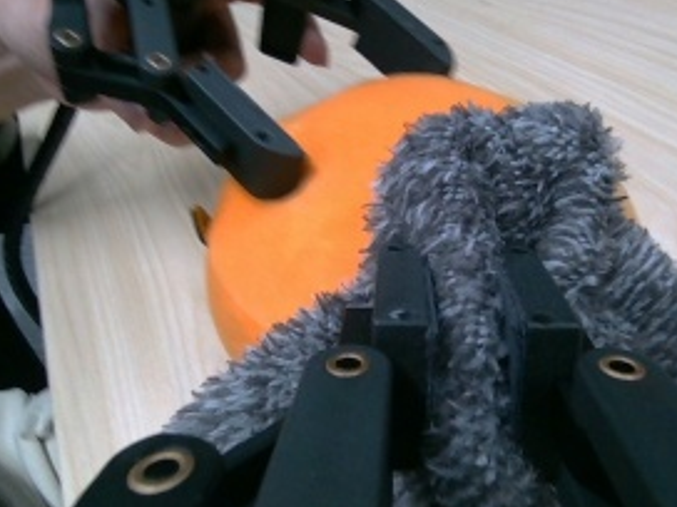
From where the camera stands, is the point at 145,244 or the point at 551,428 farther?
the point at 145,244

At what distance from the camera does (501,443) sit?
0.076m

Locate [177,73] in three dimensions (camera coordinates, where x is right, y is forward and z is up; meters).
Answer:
(-0.044, 0.156, 0.051)

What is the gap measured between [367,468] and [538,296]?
0.125ft

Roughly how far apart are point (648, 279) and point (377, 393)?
0.060m

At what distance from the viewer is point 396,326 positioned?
73 millimetres

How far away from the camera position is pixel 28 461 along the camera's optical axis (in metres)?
0.314

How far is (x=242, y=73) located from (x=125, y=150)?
0.178 m

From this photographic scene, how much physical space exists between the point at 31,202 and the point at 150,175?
77 millimetres

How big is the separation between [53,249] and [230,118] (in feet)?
0.706

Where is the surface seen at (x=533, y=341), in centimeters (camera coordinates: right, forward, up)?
(2.6, 7.0, -1.2)

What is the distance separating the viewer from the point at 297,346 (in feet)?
0.300

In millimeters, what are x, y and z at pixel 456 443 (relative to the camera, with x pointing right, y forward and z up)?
(17, 75, -27)

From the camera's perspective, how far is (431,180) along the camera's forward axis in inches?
3.85

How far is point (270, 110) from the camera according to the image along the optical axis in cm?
36.4

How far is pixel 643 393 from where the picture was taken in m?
0.059

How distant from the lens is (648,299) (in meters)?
0.091

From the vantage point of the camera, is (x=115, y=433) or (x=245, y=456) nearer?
(x=245, y=456)

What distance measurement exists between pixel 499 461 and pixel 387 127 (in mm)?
109

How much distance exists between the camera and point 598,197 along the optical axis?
0.098m

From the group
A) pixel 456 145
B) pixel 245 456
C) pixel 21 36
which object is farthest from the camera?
pixel 21 36

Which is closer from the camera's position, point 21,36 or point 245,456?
point 245,456

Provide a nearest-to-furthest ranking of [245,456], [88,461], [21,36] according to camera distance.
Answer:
[245,456] → [88,461] → [21,36]
